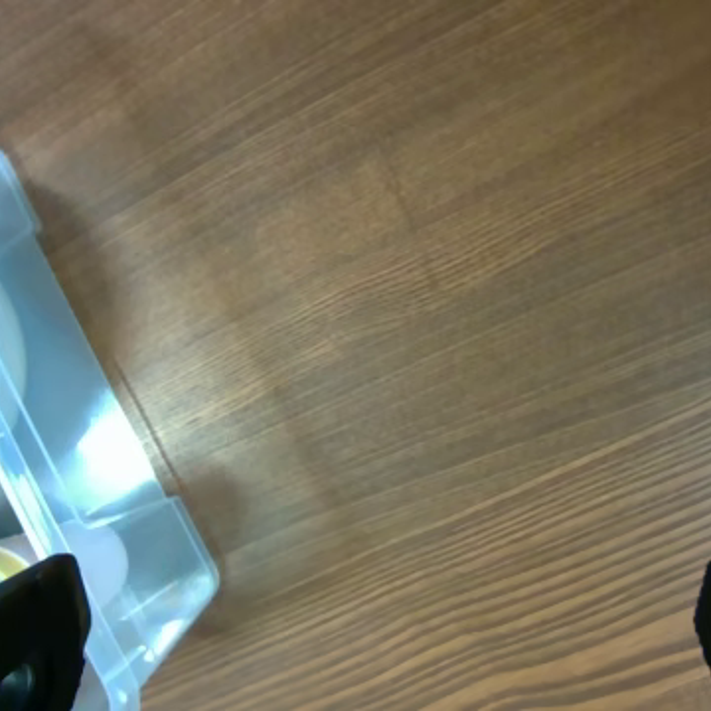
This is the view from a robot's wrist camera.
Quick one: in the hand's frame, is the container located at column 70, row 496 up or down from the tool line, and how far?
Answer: 13.1 cm down
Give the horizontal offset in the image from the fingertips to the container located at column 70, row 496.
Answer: 17.5 cm to the left
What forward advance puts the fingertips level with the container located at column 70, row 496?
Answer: 19.4 cm
